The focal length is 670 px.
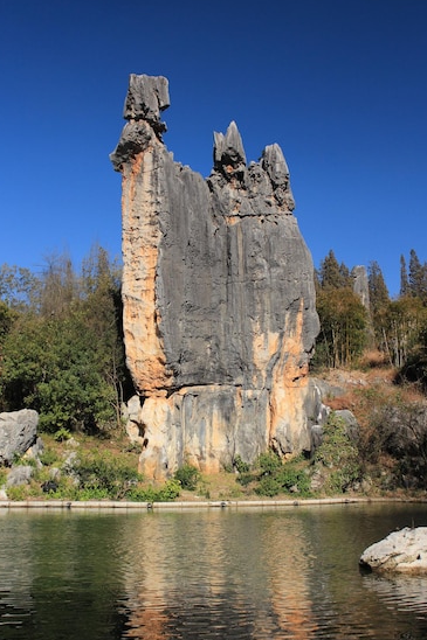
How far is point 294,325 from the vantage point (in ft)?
91.3

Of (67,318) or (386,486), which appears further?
(67,318)

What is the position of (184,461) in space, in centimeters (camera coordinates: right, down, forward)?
(-111, 541, 2565)

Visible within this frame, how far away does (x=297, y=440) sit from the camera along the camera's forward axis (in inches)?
1055

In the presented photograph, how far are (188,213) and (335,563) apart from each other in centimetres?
1726

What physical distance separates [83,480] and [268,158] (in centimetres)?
1522

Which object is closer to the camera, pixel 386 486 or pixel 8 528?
pixel 8 528

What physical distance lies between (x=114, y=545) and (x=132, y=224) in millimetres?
14324

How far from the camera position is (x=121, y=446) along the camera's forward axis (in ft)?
91.1

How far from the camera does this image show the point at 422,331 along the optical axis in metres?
33.1

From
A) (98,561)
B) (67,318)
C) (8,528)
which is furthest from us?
(67,318)

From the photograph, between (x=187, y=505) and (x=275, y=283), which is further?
(x=275, y=283)

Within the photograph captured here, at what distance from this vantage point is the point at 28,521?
17668mm

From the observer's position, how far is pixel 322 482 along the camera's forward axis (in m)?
24.7

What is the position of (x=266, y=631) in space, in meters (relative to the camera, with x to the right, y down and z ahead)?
(0.62, 3.69, 7.96)

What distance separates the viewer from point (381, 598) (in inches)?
376

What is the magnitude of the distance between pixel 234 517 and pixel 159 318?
859 centimetres

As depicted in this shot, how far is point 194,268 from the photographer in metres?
26.8

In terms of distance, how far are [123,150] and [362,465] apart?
14877 millimetres

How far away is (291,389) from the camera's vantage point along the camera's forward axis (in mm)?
27627

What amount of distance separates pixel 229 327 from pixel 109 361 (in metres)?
6.54

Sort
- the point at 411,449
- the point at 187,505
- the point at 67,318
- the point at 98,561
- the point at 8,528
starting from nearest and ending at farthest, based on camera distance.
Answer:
the point at 98,561, the point at 8,528, the point at 187,505, the point at 411,449, the point at 67,318

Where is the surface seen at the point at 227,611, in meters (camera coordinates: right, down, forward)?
(0.18, 3.84, 8.86)
